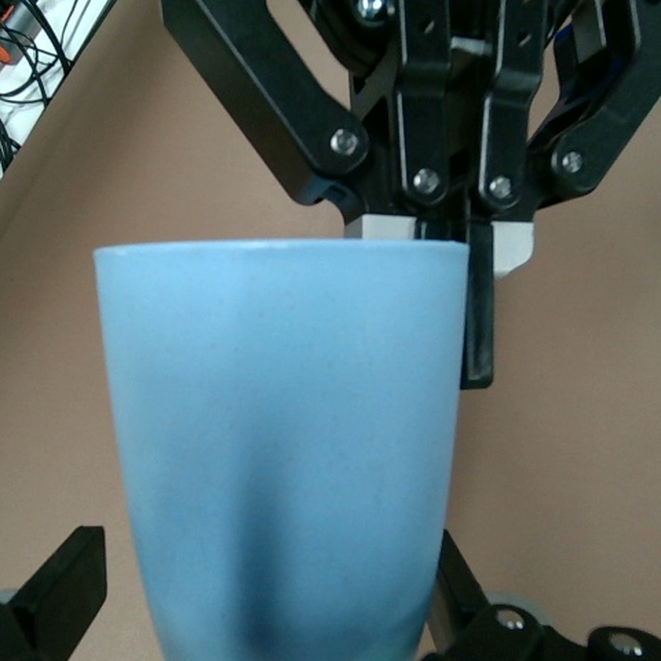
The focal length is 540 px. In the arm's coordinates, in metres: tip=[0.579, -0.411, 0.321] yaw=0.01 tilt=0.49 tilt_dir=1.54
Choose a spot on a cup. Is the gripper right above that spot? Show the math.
Cup: pixel (284, 372)
Going straight down, the gripper lands at: (265, 538)
Offset right in the picture ≈ 0.007 m
Offset up in the picture ≈ 0.018 m
Picture right, in the arm's axes = (cos(yaw), sin(yaw)) = (cos(0.01), sin(0.01)) = (1.000, 0.010)
Picture up, in the arm's axes = (-sin(yaw), cos(yaw)) = (-0.010, 1.000)
Move = offset right × picture right + offset up × picture up = 0.007 × (1.000, 0.010) + 0.018 × (-0.010, 1.000) = (0.007, 0.018) m
Target = tip + move = (0.579, -0.411) + (0.007, 0.018) = (0.586, -0.393) m
Distance to move = √(0.007² + 0.018²) = 0.019 m
Lined up (within 0.02 m)? 0.019 < 0.02, so yes
